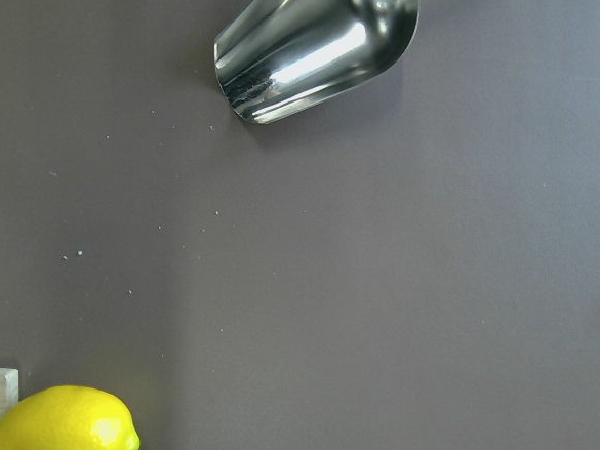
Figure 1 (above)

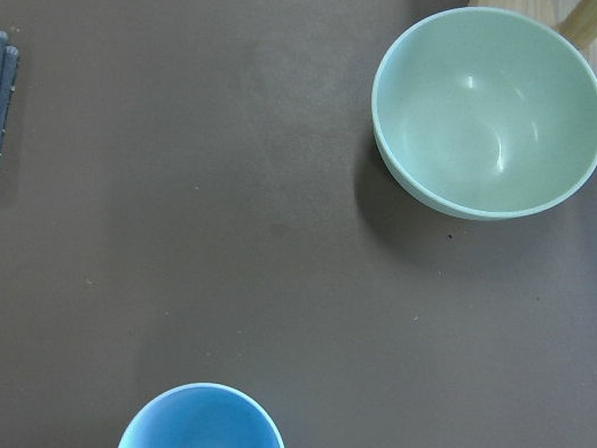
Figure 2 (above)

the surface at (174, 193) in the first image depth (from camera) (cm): 35
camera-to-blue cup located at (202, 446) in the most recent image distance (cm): 31
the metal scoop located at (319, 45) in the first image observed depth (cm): 33
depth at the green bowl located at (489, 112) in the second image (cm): 36
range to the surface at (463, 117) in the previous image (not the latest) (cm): 37
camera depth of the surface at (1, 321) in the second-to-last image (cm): 34
